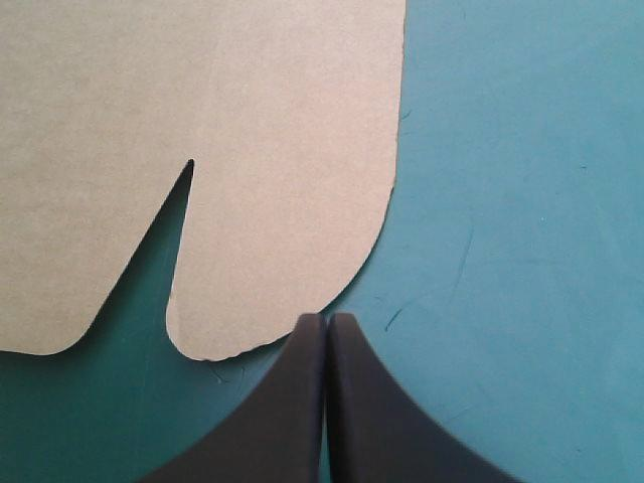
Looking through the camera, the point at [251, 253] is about 0.232 meters away.
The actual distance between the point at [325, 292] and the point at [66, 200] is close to 0.136 meters.
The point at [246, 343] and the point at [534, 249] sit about 0.135 meters from each other.
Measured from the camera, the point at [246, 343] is 0.217 meters away.
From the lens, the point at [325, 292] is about 0.223 meters away.
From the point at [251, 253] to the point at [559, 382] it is 0.142 meters.
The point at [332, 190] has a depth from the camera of 0.241 meters.
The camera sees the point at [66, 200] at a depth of 0.247 meters.
